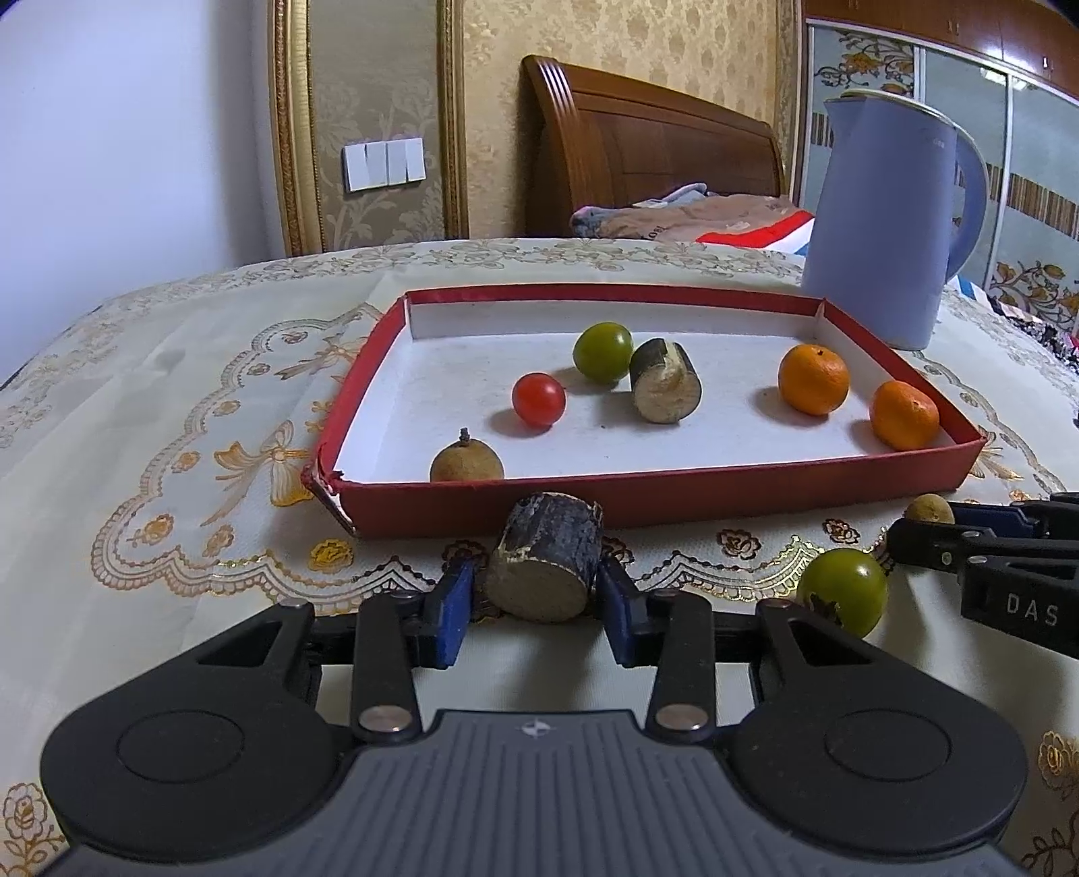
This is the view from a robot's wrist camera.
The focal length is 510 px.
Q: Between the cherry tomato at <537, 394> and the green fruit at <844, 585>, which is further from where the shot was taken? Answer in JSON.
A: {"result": "cherry tomato"}
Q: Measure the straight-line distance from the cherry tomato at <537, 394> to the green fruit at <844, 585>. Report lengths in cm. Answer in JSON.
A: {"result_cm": 16.0}
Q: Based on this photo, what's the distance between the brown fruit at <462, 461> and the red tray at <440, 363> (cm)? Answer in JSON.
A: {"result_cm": 13.2}
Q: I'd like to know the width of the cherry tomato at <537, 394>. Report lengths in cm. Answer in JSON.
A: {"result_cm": 2.6}
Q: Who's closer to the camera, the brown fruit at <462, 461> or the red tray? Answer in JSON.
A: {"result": "brown fruit"}
